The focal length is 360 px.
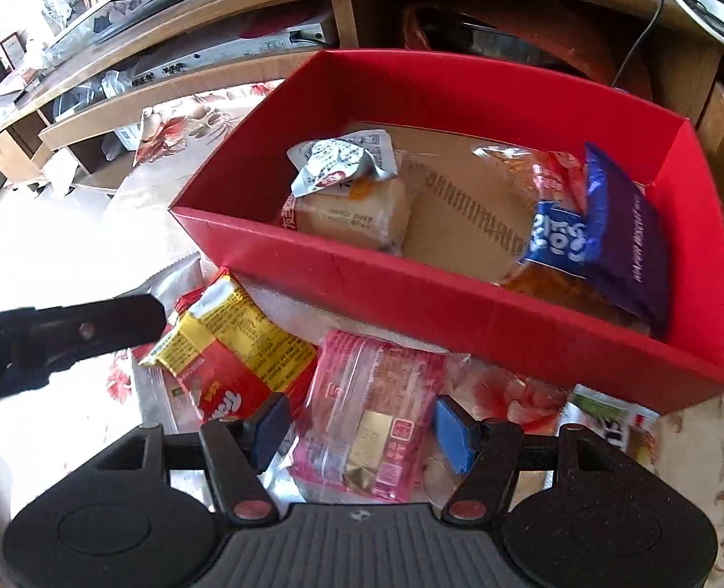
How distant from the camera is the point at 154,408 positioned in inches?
6.70

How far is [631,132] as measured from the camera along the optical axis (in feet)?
0.61

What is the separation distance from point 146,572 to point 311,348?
14.8 cm

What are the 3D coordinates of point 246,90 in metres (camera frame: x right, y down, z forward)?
(-0.122, -0.220, 0.334)

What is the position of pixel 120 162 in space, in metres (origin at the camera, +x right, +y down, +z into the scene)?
(-0.524, -0.297, 0.634)

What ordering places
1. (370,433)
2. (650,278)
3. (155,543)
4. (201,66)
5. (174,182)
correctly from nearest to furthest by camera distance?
(155,543)
(370,433)
(650,278)
(174,182)
(201,66)

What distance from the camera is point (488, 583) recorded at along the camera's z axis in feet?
0.12

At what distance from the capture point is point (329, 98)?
262 millimetres

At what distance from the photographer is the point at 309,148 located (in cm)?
21.0

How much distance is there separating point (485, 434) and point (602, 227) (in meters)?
0.13

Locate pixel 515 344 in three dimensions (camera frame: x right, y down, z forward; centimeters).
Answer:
(6.3, 2.0, 13.9)

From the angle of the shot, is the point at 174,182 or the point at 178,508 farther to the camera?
the point at 174,182

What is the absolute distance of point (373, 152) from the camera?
19.1 cm

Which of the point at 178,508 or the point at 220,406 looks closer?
the point at 178,508

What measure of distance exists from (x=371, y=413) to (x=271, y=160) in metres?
0.18

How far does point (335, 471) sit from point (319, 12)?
1.385 ft

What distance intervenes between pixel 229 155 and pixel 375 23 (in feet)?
0.84

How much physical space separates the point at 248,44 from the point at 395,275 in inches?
14.48

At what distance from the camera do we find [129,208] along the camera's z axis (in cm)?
29.5

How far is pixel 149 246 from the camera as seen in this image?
0.26 metres

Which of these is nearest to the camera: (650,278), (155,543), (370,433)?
(155,543)

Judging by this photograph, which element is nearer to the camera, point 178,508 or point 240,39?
point 178,508

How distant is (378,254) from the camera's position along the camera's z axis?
133mm
